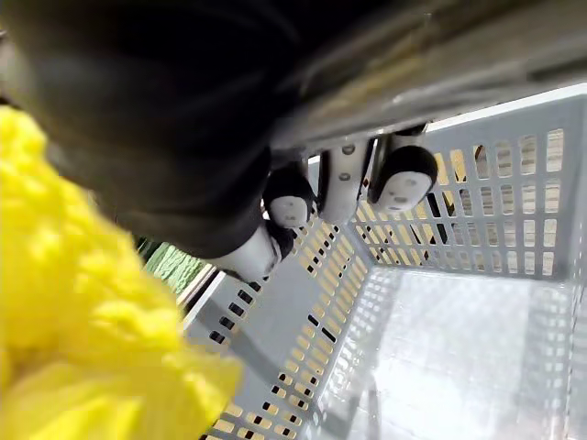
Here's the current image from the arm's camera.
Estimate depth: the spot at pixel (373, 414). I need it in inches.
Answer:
Estimated at 11.1in.
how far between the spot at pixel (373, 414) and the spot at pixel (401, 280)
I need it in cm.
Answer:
The distance is about 15.7cm.
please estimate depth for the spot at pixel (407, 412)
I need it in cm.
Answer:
Roughly 26.7cm from the viewpoint.
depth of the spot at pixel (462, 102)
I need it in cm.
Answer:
5.6cm from the camera.
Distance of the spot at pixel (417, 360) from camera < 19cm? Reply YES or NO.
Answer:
NO.
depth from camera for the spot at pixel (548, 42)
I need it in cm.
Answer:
Maybe 4.2cm.
